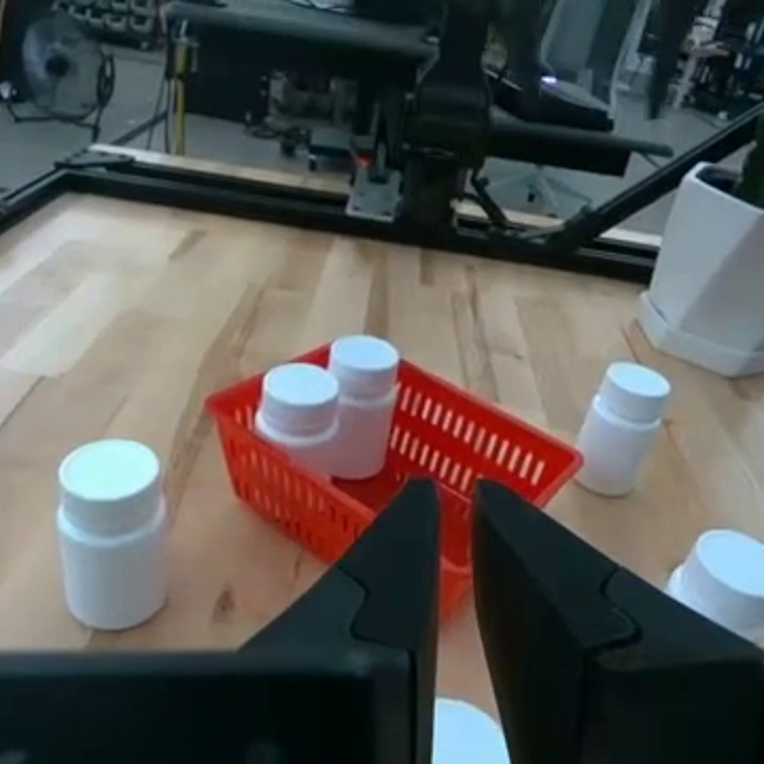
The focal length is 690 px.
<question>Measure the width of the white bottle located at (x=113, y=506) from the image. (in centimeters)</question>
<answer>3.6 cm</answer>
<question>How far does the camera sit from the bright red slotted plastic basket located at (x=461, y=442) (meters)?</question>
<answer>0.370 m</answer>
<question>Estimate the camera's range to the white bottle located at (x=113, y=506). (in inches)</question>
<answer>9.6 in</answer>
